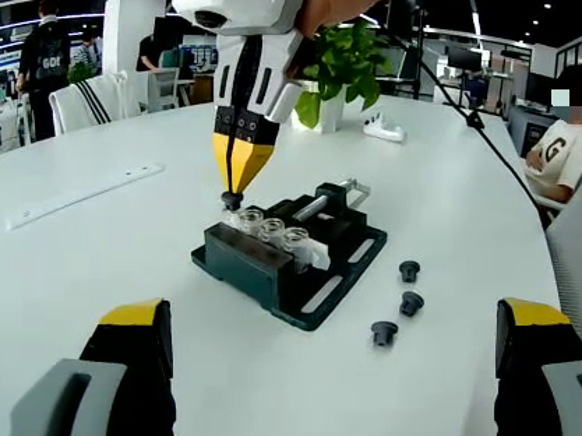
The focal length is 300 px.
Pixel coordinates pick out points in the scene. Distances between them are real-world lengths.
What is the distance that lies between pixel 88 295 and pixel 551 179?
1285 mm

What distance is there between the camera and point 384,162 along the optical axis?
1.759 ft

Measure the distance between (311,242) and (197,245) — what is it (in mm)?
134

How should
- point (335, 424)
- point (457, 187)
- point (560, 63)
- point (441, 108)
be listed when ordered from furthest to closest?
1. point (560, 63)
2. point (441, 108)
3. point (457, 187)
4. point (335, 424)

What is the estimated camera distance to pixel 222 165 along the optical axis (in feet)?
0.763

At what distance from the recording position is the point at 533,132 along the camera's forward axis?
180.3cm

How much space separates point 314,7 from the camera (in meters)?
0.168

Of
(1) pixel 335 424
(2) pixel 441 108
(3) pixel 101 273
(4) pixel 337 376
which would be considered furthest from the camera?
(2) pixel 441 108

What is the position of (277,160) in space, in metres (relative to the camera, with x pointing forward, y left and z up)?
(0.538, 0.026, 0.106)

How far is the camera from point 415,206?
0.378 metres

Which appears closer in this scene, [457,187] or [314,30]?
[314,30]

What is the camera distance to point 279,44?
176 millimetres

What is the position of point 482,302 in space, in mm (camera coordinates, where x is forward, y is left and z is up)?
(211, -162, -80)

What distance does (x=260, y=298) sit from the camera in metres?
0.220

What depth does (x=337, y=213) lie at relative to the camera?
0.308 m

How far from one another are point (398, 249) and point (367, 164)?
27.4cm

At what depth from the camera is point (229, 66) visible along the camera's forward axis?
0.207m

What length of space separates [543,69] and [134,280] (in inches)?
269.48

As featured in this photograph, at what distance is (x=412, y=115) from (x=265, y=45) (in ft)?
3.408

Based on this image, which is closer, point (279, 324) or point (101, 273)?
point (279, 324)

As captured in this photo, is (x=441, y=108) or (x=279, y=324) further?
(x=441, y=108)

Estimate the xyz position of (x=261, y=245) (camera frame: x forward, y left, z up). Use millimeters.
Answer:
(219, 22, -20)

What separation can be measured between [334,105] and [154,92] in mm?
792
